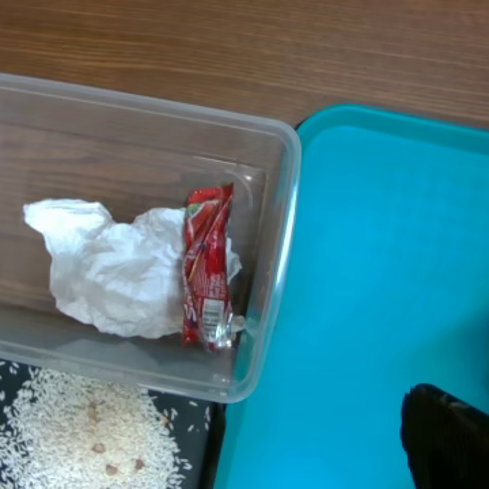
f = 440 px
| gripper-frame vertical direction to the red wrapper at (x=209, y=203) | Down |
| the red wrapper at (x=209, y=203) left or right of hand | Right |
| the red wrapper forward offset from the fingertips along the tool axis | 26.7 cm |
